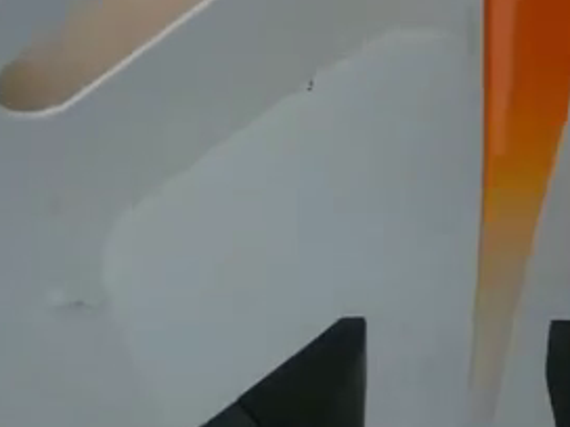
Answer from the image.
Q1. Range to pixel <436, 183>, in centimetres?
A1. Approx. 17 centimetres.

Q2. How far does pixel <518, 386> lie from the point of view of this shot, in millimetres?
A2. Approx. 158 millimetres.

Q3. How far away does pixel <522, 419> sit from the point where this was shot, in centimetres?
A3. Approx. 16 centimetres.

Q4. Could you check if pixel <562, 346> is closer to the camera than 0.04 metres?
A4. No.

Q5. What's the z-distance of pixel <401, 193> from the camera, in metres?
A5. Approx. 0.18 metres.

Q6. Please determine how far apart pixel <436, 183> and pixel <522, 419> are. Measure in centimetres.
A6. Approx. 6 centimetres.

